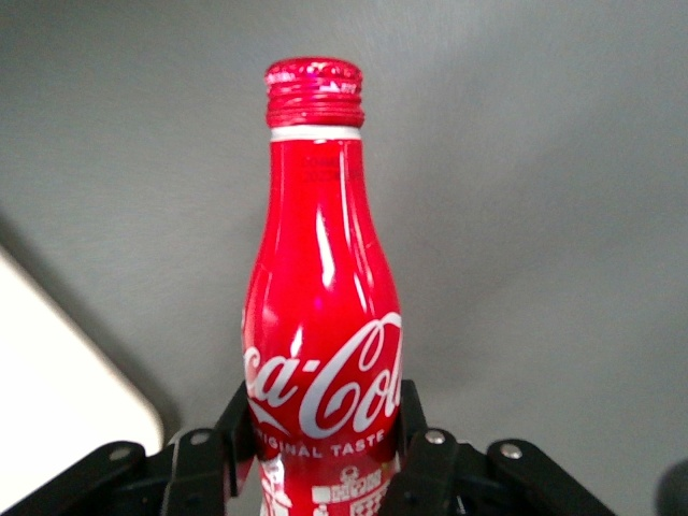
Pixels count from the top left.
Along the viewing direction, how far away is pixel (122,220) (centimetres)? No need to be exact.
23 cm
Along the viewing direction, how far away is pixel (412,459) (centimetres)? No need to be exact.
10 cm
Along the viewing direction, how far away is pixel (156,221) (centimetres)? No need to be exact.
23 cm
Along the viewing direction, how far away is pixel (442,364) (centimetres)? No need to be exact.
26 cm
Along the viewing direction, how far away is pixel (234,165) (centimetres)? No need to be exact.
23 cm
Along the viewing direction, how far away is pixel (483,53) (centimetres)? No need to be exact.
23 cm
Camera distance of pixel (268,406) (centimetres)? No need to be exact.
12 cm
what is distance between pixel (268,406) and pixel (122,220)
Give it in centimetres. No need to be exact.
16 cm
